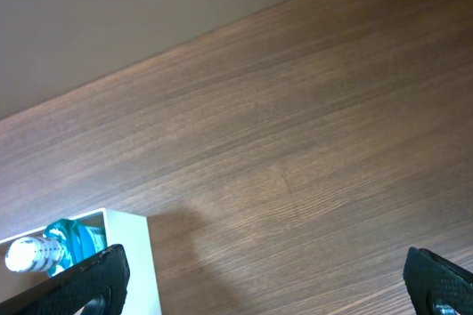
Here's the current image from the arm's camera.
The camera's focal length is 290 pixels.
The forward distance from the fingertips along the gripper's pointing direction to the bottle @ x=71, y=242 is 16.9 cm.
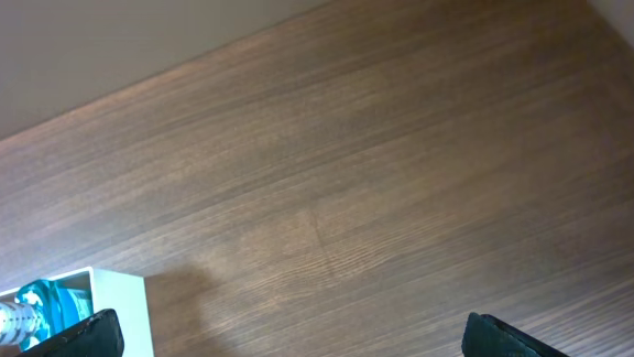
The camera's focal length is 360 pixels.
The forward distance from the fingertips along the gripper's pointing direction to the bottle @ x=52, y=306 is 16.9 cm.
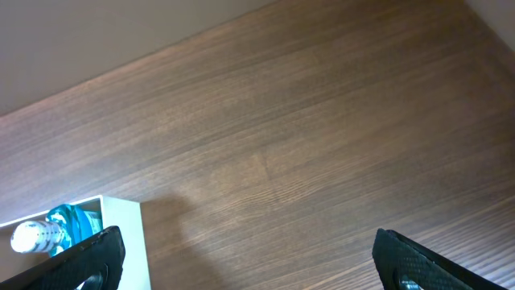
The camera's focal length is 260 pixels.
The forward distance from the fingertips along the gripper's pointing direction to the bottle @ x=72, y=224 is 17.0 cm.
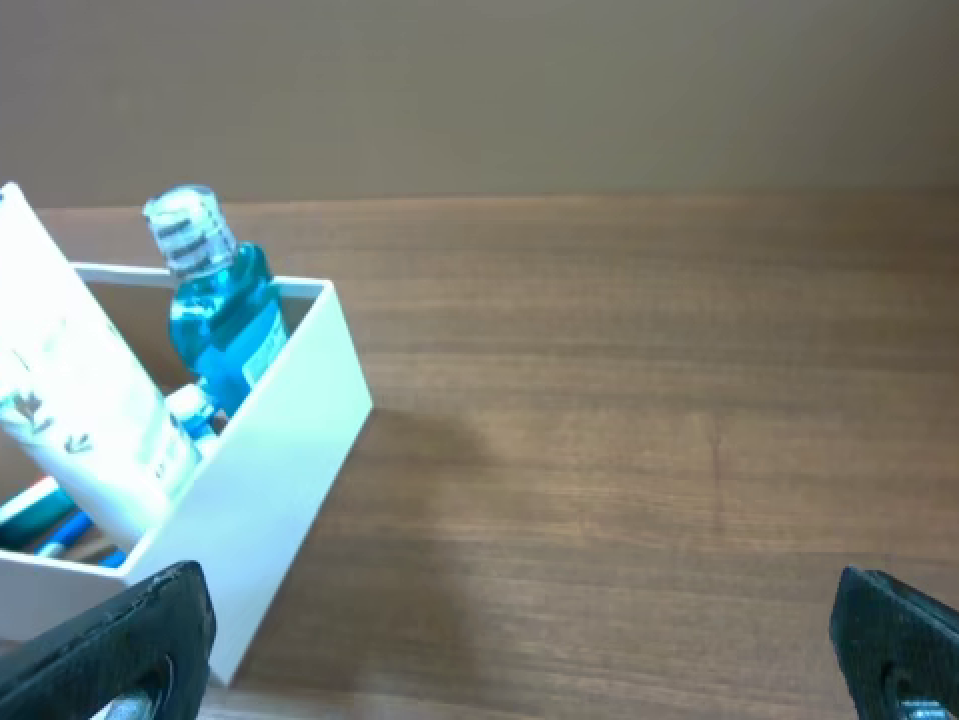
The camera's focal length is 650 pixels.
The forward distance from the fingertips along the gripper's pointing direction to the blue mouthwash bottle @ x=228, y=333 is 21.7 cm.
